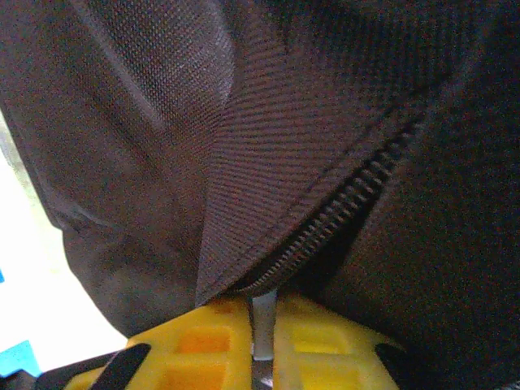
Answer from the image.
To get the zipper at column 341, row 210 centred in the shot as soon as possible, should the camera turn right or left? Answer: Right.
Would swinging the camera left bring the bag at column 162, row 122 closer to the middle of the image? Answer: Yes.
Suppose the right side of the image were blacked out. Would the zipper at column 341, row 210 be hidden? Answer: Yes.
